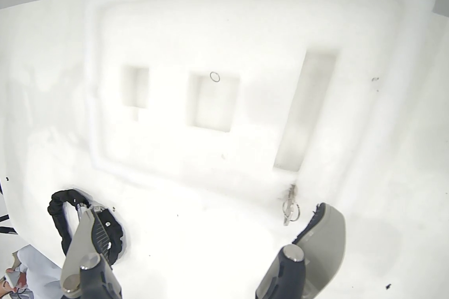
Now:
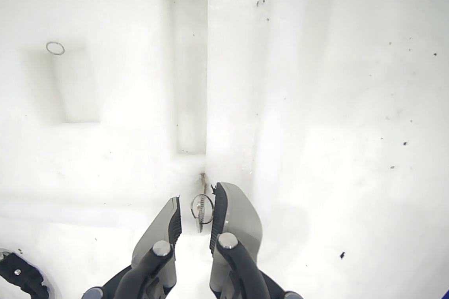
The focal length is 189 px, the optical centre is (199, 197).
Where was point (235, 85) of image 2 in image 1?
[338, 128]
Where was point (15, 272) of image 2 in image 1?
[106, 224]
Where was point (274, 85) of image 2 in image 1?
[368, 134]
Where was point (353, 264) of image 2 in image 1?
[395, 297]
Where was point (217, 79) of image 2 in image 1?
[325, 121]
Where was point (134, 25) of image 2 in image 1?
[275, 73]
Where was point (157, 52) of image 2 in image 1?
[285, 94]
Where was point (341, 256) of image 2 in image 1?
[387, 287]
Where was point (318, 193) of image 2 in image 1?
[380, 225]
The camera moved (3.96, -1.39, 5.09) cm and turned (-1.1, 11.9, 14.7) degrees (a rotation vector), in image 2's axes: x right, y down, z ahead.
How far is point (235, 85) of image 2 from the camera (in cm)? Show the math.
Same point in image 1: (338, 128)
Lens distortion: too large to triangulate
Depth by eye: about 10.7 cm
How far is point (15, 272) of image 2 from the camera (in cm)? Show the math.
Same point in image 1: (106, 224)
Lens distortion: too large to triangulate
Depth by eye: about 24.0 cm
